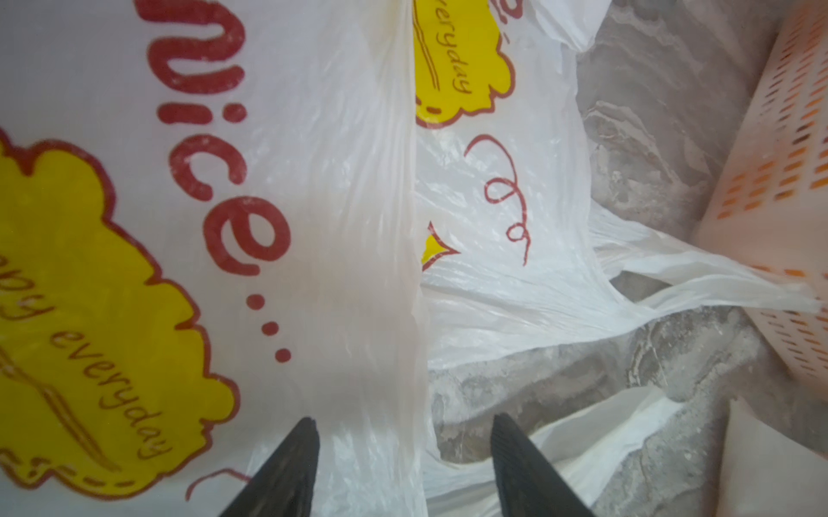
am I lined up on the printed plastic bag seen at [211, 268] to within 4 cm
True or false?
False.

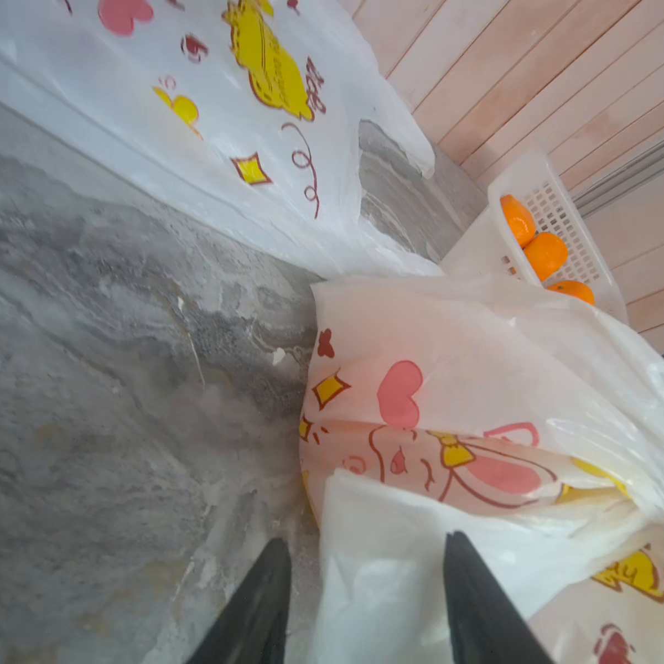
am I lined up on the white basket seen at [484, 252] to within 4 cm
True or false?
False.

